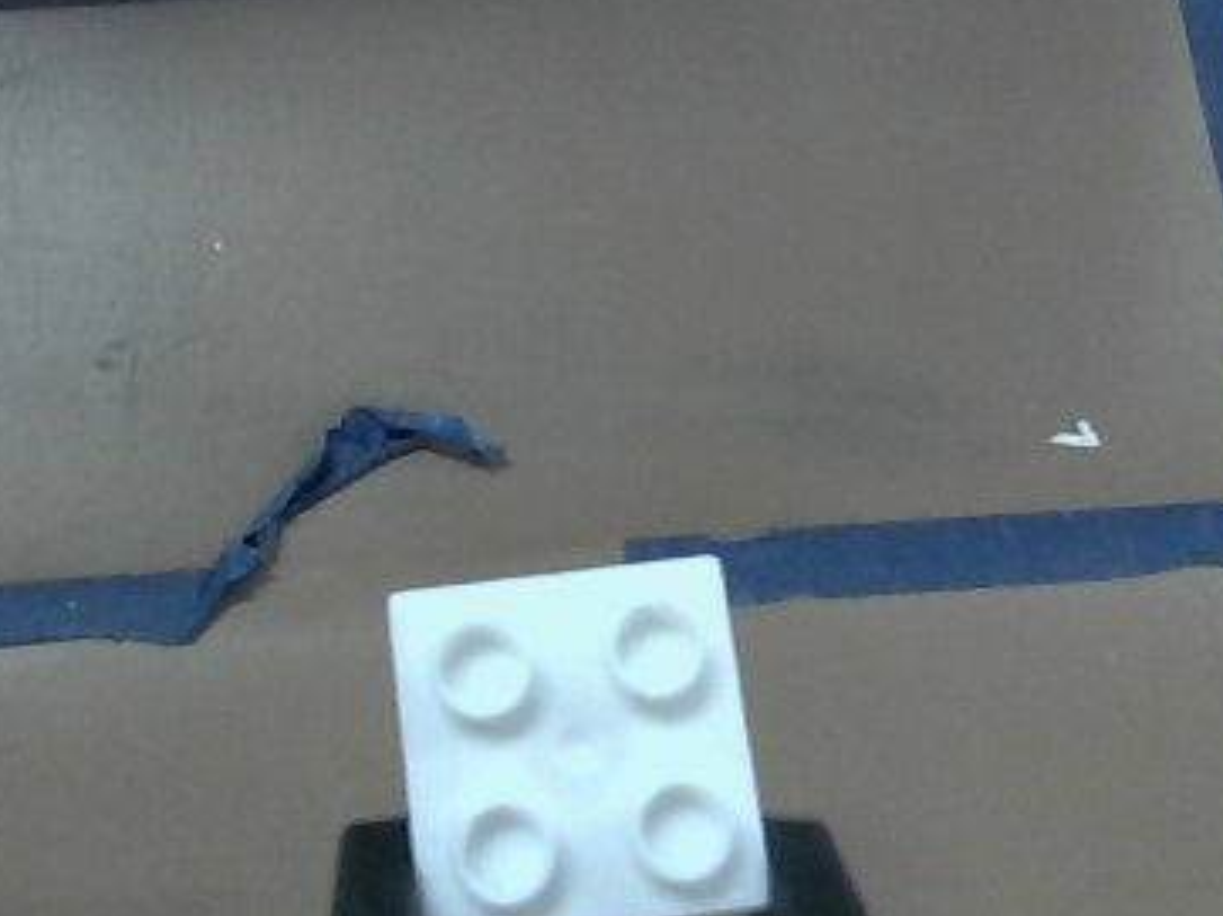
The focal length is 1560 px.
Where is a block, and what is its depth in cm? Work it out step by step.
Location: (579, 775)
Edge pixels: (407, 772), (745, 730)
Size in pixels = sqrt((745 - 407)^2 + (772 - 730)^2) = 341 px
Physical size ≈ 3.1 cm
Distance = focal length * physical size / size in pixels = 1560 * 3.1 / 341 = 14.2 cm
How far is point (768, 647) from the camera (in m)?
0.214
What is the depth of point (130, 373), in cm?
21.6
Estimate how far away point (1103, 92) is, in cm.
24.3
